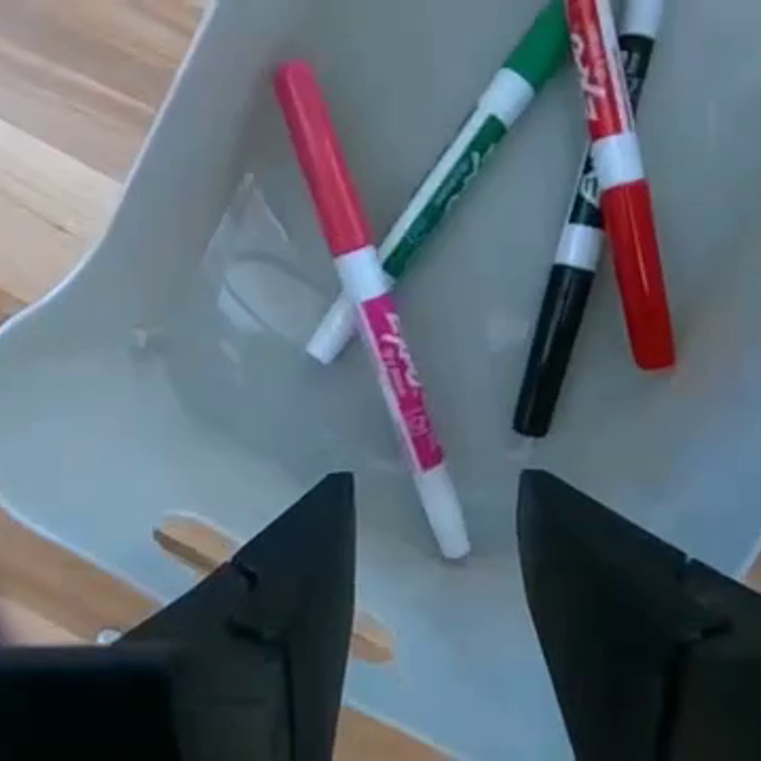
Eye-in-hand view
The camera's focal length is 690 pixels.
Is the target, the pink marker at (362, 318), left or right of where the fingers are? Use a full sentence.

For alignment with the pink marker at (362, 318), the direction of travel is left.

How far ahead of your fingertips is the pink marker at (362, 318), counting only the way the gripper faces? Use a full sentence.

Along where the gripper points, the separation between its tips and the pink marker at (362, 318) is 76 mm.

